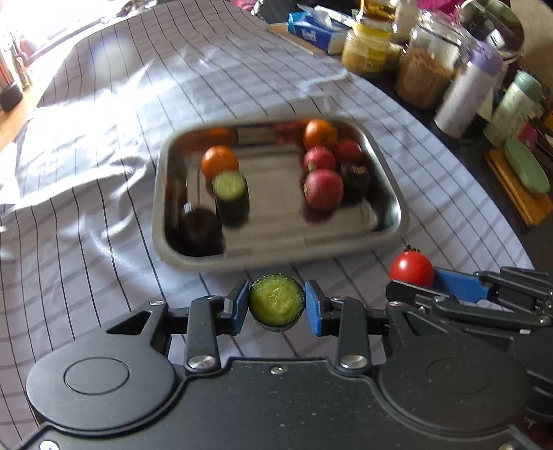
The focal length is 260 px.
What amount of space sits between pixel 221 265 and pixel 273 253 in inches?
1.72

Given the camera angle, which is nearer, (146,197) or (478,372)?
(478,372)

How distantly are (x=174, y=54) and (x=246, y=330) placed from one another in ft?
1.821

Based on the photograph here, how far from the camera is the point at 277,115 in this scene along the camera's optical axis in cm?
29.1

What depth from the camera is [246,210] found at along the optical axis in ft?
0.848

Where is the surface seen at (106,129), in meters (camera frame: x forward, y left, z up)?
(0.318, 0.270, 0.150)

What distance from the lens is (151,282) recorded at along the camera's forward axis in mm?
222

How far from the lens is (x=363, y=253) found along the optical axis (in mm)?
253

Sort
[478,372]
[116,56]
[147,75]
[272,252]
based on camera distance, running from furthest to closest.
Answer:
1. [116,56]
2. [147,75]
3. [272,252]
4. [478,372]

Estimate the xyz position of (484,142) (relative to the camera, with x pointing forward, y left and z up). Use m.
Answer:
(0.386, -0.424, 0.171)

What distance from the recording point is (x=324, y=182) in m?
0.248

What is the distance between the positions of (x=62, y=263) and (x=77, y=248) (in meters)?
0.030

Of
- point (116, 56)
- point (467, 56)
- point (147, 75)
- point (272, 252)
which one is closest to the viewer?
point (272, 252)

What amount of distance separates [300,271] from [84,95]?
0.556 metres

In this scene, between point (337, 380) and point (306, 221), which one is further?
point (306, 221)

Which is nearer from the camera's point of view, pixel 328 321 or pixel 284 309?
pixel 328 321

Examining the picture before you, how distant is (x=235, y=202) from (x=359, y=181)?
0.132 meters

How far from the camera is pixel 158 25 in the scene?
0.476 m

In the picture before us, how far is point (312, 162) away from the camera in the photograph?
0.876 feet

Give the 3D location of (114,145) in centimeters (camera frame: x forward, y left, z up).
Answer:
(29.9, 23.4, 11.3)

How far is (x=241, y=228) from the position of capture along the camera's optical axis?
25.7 cm

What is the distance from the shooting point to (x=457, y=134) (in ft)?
1.197

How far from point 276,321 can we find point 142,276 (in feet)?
0.541
